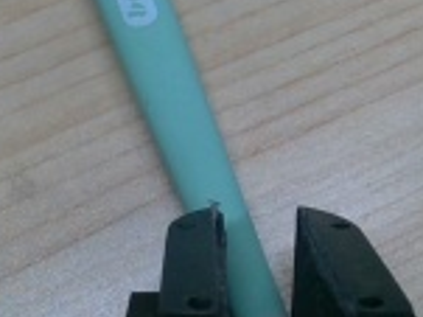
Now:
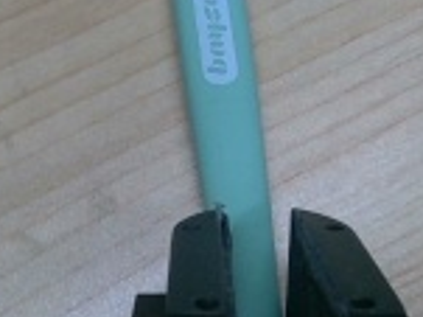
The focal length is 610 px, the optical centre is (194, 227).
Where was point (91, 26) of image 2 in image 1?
[31, 12]
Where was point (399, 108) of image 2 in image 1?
[332, 106]
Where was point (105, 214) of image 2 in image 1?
[24, 197]
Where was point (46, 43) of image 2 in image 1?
out of view
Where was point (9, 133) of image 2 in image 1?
out of view
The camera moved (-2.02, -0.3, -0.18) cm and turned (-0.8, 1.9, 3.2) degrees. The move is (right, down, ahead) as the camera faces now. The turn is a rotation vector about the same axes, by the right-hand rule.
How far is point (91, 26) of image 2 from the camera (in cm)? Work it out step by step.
Same point in image 1: (31, 12)
Lens distortion: small
With the camera's turn undone = (31, 12) rotated by (0.8, -1.9, -3.2) degrees = (-4, 10)
Parallax in x = -4 - 91 = -95 px
Pixels from centre = -4 - 194 = -198 px
Depth = (focal length · move right - pixels from centre · move ahead) / parallax = (610 · (-2.02) - (-198) · (-0.18)) / (-95) = (-1232.2 - 35.64) / (-95) = -1267.84 / (-95) = 13.3 cm
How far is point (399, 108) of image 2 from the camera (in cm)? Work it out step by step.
Same point in image 1: (332, 106)
Lens distortion: small
With the camera's turn undone = (332, 106) rotated by (0.8, -1.9, -3.2) degrees = (304, 91)
Parallax in x = 304 - 399 = -95 px
Pixels from centre = 304 - 194 = 110 px
Depth = (focal length · move right - pixels from centre · move ahead) / parallax = (610 · (-2.02) - 110 · (-0.18)) / (-95) = (-1232.2 - (-19.8)) / (-95) = -1212.4 / (-95) = 12.8 cm
